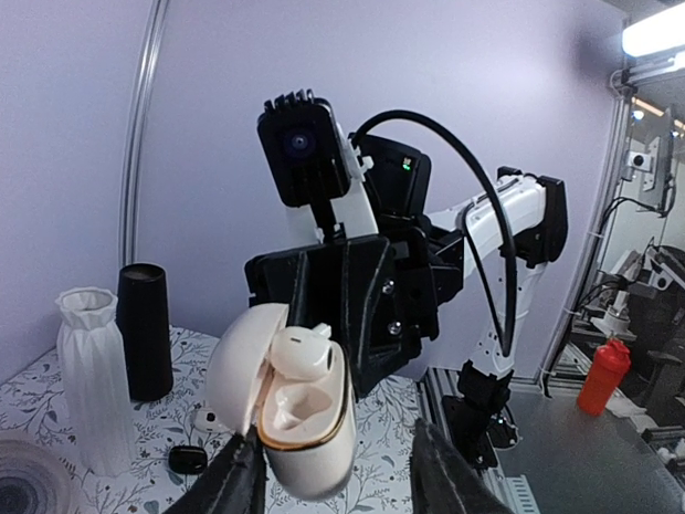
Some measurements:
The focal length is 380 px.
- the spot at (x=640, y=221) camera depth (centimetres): 68
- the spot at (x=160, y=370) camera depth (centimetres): 53
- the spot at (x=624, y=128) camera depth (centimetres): 63
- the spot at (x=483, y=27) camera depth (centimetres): 62
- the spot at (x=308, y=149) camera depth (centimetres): 17
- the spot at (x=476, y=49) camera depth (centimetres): 64
